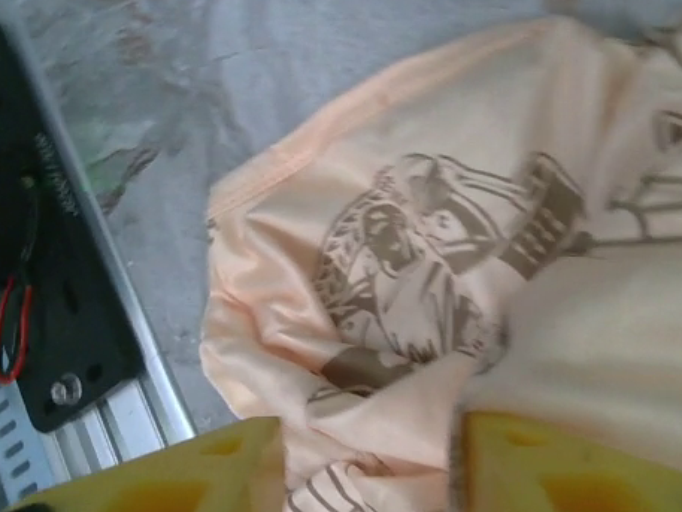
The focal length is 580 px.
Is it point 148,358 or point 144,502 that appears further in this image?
point 148,358

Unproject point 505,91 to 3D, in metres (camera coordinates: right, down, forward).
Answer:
(0.049, -0.049, 0.168)

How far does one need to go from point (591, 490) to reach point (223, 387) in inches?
5.92

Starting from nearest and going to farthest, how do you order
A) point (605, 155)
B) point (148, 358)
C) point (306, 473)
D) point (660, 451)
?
point (660, 451)
point (605, 155)
point (306, 473)
point (148, 358)

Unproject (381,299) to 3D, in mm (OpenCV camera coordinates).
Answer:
(13, 14, 190)

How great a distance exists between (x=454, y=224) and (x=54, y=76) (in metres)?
0.211

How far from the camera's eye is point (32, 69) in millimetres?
283

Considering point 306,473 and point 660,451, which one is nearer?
point 660,451

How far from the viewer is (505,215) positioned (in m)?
0.169

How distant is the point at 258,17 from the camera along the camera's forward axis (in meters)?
0.217

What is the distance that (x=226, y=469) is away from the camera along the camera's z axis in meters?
0.075

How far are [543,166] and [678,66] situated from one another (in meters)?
0.043

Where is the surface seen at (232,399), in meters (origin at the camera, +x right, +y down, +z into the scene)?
(-0.037, 0.048, 0.202)

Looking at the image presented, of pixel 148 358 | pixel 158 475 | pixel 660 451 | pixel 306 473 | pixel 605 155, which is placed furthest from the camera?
pixel 148 358

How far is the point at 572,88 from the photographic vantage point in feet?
0.526

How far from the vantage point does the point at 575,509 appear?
71 mm

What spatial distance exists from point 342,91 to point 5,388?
0.231 meters

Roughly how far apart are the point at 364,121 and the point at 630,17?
0.086 metres

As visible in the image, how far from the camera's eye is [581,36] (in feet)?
0.520

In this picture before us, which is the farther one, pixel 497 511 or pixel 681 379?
pixel 681 379

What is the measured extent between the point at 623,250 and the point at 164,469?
10.5cm

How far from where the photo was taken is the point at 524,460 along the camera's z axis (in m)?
0.073

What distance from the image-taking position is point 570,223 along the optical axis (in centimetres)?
16.1
